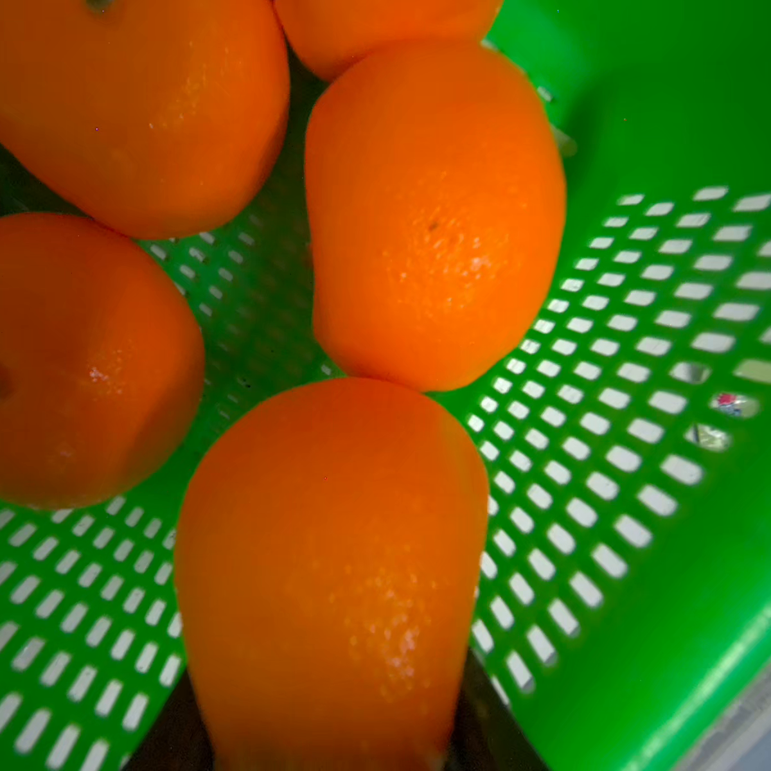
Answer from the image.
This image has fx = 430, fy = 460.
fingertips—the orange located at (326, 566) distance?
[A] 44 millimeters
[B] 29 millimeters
A
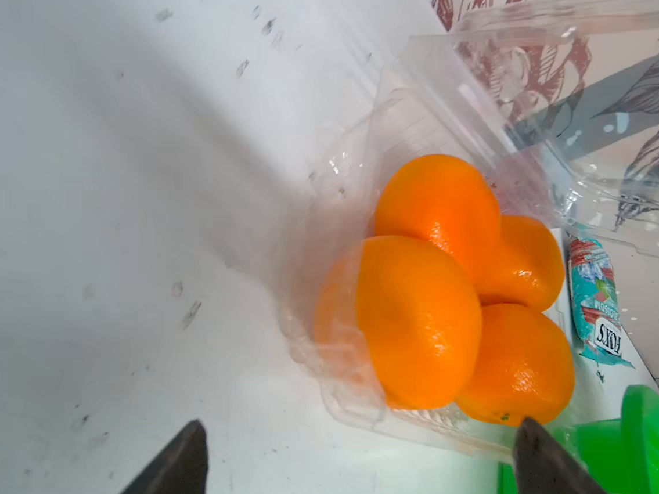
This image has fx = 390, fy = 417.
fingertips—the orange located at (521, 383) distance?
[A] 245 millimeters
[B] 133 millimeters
B
